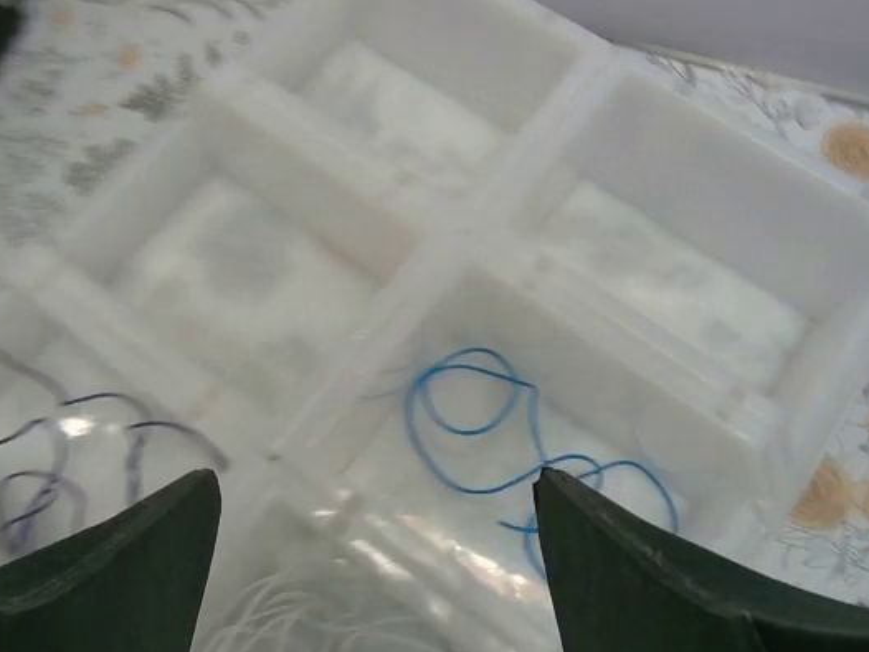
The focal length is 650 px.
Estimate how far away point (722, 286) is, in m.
0.341
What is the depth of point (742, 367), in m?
0.328
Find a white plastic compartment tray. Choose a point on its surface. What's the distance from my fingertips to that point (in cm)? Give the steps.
Where the fingertips would meet: at (376, 485), depth ≈ 14.9 cm
White plastic compartment tray: at (742, 261), depth ≈ 33.2 cm
Ahead = object depth - fingertip depth = 33.2 - 14.9 = 18.3 cm
Right of the fingertips ≈ 18.7 cm
Down from the fingertips ≈ -9.2 cm
Straight-line distance = √(ahead² + right² + down²) = √(18.3² + 18.7² + (-9.2)²) = 27.7 cm
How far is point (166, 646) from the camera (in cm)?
11.3
